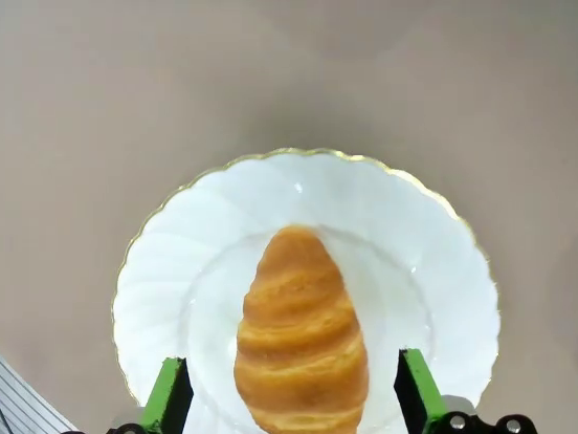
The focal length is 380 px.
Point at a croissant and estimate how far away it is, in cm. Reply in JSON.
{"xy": [299, 367], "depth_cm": 16.7}
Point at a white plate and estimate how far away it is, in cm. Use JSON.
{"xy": [412, 262], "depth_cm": 18.1}
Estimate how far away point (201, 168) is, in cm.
19.0
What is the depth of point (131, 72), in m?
0.18
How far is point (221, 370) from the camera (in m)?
0.22
